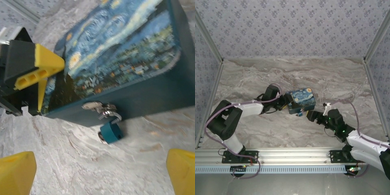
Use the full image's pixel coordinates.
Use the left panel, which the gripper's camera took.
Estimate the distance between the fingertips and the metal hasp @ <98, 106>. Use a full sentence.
The Euclidean distance from the gripper fingertips to the metal hasp @ <98, 106> is 6.4 cm.
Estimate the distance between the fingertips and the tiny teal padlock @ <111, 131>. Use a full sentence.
The Euclidean distance from the gripper fingertips to the tiny teal padlock @ <111, 131> is 8.7 cm.
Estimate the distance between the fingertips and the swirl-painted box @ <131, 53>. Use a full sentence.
The Euclidean distance from the gripper fingertips to the swirl-painted box @ <131, 53> is 8.1 cm.
